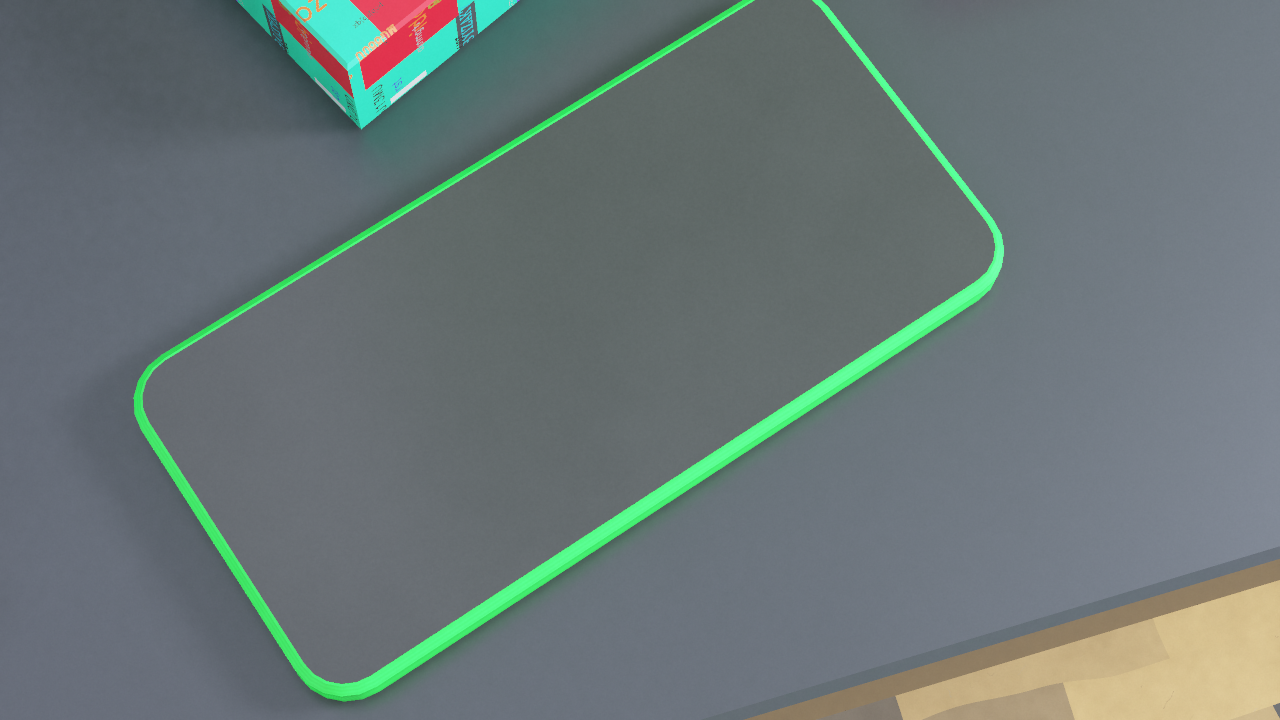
Operator: Give the depth of the phone at 563,339 relative to the camera. (Unit: inches)
Robot: The phone at 563,339 is at a depth of 18.5 inches.
Operator: The surface at 1122,583 is how far from the camera? (Unit: inches)
Robot: The surface at 1122,583 sits 18.3 inches from the camera.
Operator: What's the distance to the surface at 890,221 from the camera position? (Unit: inches)
Robot: Along the camera's viewing axis, the surface at 890,221 is 18.9 inches out.
Operator: please estimate depth for the surface at 395,542
(Unit: inches)
Robot: In camera coordinates, the surface at 395,542 has a depth of 18.0 inches.
Operator: What is the distance between the camera and the surface at 1011,480? (Unit: inches)
Robot: Along the camera's viewing axis, the surface at 1011,480 is 18.5 inches out.
Operator: From where this photo was taken, how far away is the surface at 123,643? (Unit: inches)
Robot: The image puts the surface at 123,643 at a depth of 18.1 inches.
